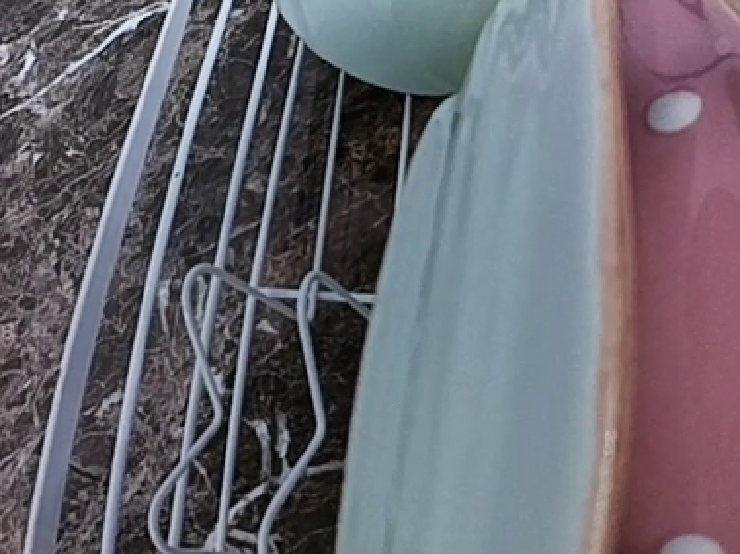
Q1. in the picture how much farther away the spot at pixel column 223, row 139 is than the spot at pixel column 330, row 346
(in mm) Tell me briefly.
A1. About 40 millimeters.

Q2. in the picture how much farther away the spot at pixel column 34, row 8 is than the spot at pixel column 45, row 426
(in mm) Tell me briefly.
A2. About 92 millimeters.

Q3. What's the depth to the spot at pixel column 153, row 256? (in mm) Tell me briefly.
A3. About 283 millimeters.

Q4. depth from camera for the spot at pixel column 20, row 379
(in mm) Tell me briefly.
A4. Close to 270 millimeters.

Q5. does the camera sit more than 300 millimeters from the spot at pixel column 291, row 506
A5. No

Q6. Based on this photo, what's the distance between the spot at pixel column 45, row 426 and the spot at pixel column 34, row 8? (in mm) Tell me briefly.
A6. About 255 millimeters.

